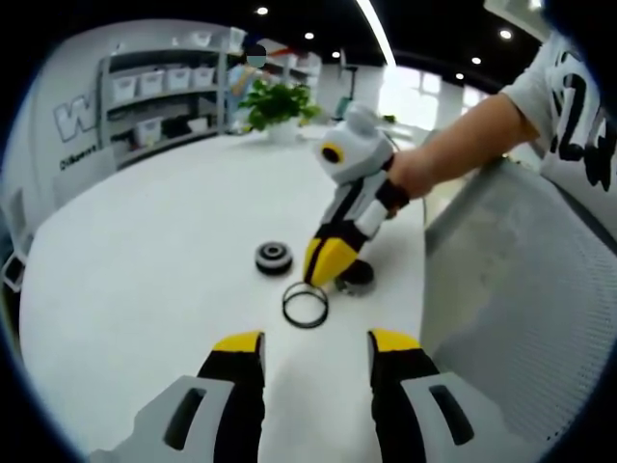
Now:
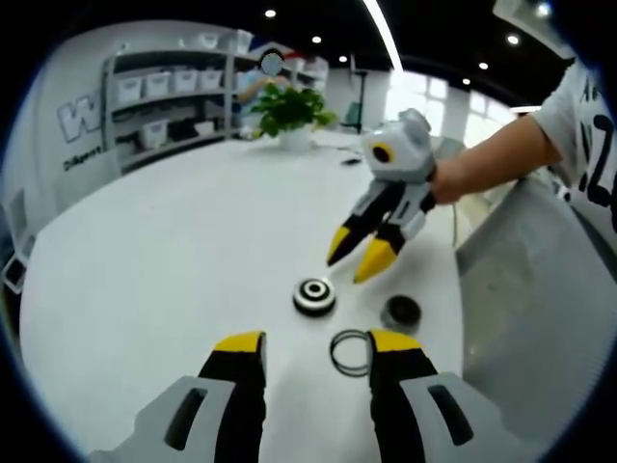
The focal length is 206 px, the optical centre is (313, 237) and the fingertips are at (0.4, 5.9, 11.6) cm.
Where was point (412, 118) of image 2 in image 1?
[355, 111]
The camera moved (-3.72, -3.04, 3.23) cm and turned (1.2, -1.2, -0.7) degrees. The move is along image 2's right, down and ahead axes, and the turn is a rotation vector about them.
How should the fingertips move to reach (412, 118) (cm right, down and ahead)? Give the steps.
In image 1: (355, 111)
Lens distortion: too large to triangulate
Depth by eye ≈ 17.0 cm
Right of the camera ≈ 10.3 cm
Down from the camera ≈ -12.4 cm
Offset = (right, down, depth) - fingertips = (10.3, -12.4, 17.0) - (0.4, 5.9, 11.6) = (9.9, -18.3, 5.4) cm
Would closing now pinch that exact spot? no
